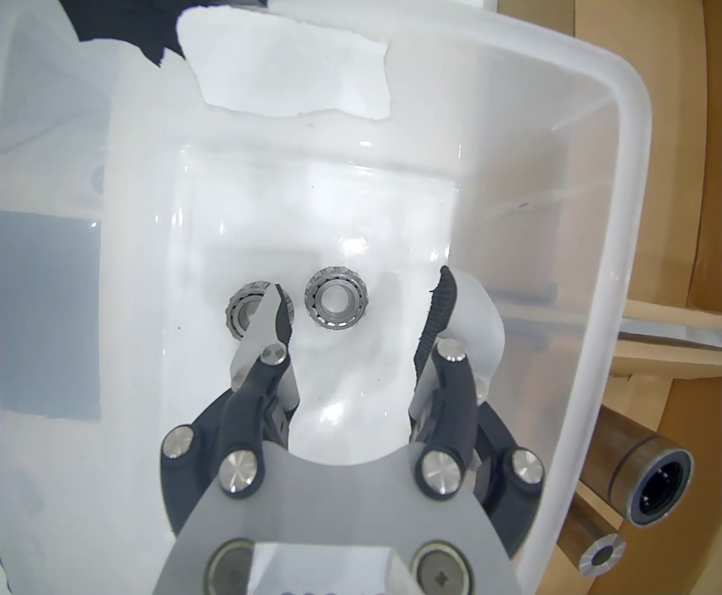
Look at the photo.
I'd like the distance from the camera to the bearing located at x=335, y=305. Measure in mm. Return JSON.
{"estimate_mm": 161}
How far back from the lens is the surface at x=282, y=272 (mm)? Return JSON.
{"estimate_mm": 166}
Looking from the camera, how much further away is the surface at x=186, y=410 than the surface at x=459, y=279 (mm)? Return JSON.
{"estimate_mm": 68}
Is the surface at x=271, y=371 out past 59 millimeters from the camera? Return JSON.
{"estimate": true}
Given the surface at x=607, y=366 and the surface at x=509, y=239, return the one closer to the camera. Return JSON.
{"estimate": "surface at x=607, y=366"}
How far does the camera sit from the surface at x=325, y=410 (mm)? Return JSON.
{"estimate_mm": 177}
